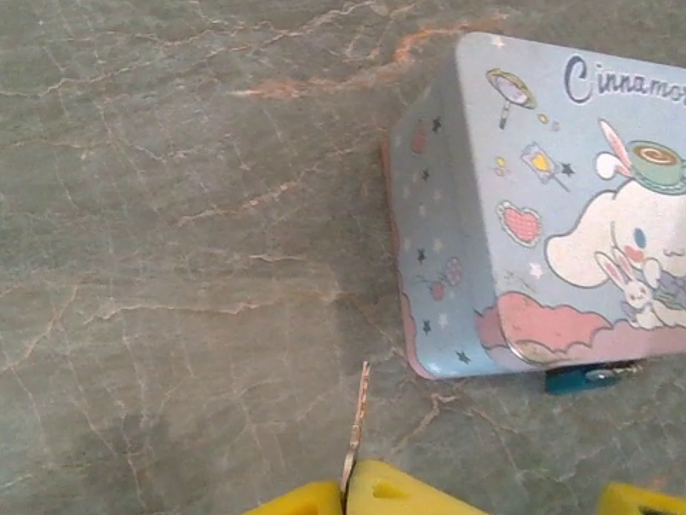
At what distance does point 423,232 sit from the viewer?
0.236 meters

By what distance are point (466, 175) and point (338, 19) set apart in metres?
0.138

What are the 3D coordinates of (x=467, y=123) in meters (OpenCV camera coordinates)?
(0.045, -0.048, 0.204)

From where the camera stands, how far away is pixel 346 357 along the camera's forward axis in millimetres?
241

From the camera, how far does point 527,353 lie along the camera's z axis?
18.3 cm

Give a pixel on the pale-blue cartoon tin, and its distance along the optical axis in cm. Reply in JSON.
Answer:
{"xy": [595, 224], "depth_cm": 21.1}

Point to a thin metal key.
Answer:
(359, 418)

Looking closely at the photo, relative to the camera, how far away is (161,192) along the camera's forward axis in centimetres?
23.4

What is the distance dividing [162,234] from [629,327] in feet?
0.602

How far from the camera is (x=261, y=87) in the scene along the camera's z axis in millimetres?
266

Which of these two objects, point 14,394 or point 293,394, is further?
point 293,394

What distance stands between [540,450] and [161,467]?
17.2 centimetres

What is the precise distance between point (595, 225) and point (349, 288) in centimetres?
10.4

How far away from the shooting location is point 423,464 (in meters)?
0.238

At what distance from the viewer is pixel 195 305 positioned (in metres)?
0.225

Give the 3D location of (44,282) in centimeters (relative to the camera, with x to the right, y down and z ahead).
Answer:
(-11.2, 0.9, 20.8)

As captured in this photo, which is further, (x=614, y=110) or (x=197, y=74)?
(x=197, y=74)

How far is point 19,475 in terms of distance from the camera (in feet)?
0.610

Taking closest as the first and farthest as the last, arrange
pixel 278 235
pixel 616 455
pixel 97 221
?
1. pixel 97 221
2. pixel 278 235
3. pixel 616 455

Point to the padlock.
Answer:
[588, 377]
